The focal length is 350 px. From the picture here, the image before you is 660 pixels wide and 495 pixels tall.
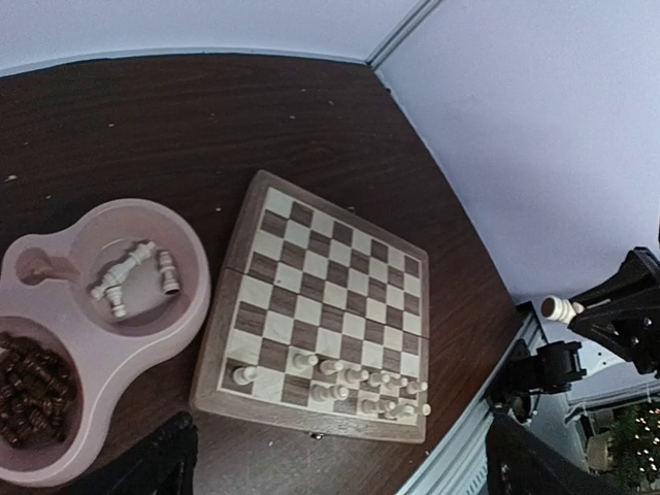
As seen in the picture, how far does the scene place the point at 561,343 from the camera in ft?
1.588

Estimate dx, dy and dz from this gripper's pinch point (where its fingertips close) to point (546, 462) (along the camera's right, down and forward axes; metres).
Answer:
(0.047, -0.005, -0.031)

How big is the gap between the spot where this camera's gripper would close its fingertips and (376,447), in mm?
342

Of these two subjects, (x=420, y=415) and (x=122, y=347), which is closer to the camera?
(x=122, y=347)

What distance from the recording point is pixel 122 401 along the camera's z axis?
0.836ft

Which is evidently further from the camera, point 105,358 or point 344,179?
point 344,179

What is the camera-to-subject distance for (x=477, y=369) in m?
0.540

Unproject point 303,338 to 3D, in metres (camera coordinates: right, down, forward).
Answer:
(-0.038, 0.086, 0.360)

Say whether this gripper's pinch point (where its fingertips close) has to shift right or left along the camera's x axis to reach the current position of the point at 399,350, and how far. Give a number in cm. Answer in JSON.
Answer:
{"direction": "right", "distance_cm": 7.6}

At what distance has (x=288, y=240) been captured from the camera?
0.398 meters

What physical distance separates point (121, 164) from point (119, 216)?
9.8cm

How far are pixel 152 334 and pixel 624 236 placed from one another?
78.6cm

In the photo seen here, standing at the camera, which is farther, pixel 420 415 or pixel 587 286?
pixel 587 286

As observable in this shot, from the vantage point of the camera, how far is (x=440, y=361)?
0.497 m

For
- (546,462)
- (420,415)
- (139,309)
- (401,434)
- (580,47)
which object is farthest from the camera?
(580,47)

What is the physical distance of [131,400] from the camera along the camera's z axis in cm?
26.0

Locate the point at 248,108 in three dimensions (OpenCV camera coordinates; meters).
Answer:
(-0.137, -0.223, 0.478)

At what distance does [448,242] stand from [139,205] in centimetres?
51.7

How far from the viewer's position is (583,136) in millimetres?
538

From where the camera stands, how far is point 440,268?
58.4 cm

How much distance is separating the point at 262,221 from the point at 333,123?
281mm

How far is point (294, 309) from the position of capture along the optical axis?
0.368 m

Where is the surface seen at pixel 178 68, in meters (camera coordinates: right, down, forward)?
(-0.242, -0.285, 0.433)

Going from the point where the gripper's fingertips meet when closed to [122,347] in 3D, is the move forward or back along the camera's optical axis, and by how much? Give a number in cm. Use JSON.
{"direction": "forward", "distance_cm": 14.1}

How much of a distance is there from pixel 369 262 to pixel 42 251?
37.5 centimetres

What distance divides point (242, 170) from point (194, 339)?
225 millimetres

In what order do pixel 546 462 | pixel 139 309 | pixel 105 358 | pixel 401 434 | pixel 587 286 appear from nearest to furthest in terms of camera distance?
pixel 546 462
pixel 105 358
pixel 139 309
pixel 401 434
pixel 587 286
